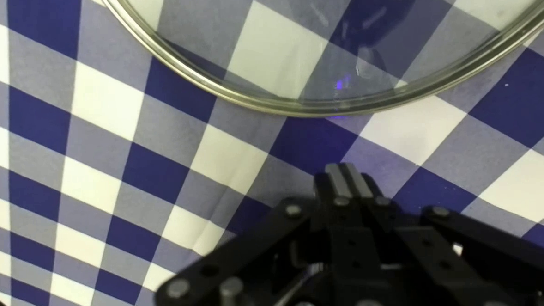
Of pixel (528, 13) and pixel (95, 272), the camera is closer to pixel (528, 13).
In this image, the depth of pixel (42, 21) is roughly 19.9 centimeters.
Pixel (450, 17) sits 16.1 centimeters from the camera.
The distance between the camera and pixel (281, 100) comes out to 19.9 centimeters.
